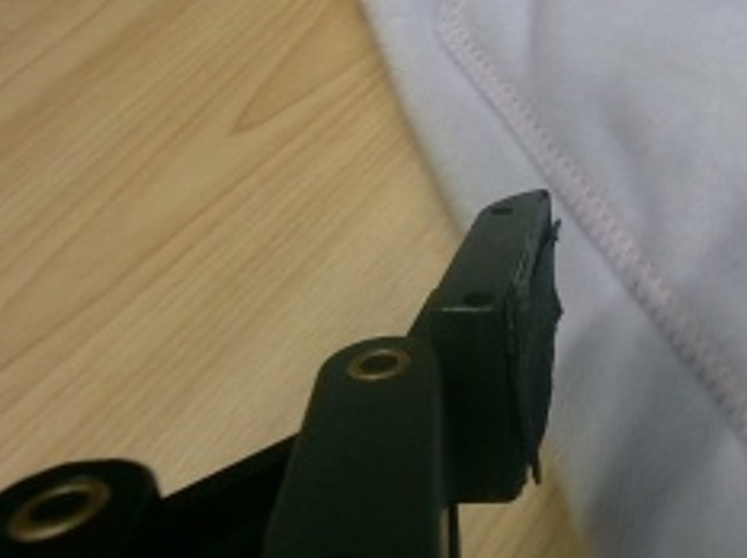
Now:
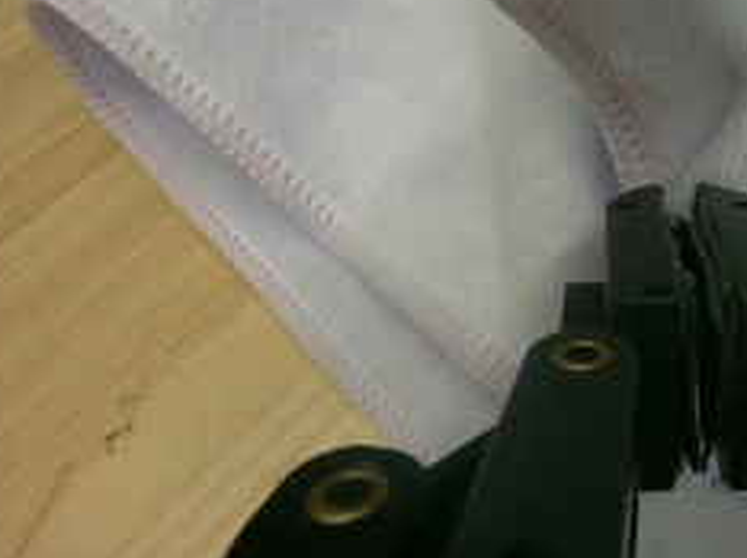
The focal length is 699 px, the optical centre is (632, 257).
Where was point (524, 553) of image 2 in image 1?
on the gripper
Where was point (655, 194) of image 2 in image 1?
moved
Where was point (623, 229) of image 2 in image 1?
on the gripper
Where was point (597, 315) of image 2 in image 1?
on the gripper
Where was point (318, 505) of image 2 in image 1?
on the gripper
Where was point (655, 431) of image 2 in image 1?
on the gripper
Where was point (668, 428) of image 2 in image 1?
on the gripper
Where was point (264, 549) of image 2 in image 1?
on the gripper
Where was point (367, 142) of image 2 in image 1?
out of view
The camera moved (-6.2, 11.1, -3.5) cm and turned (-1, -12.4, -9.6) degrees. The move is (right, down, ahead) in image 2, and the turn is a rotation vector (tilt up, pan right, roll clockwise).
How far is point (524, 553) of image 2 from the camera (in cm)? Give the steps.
Same point in image 1: it moves with the camera, so can't triangulate
Depth by eye ≈ 5.3 cm
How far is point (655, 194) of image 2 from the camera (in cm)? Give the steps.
Same point in image 1: it moved, so can't triangulate
Depth by eye ≈ 11.3 cm
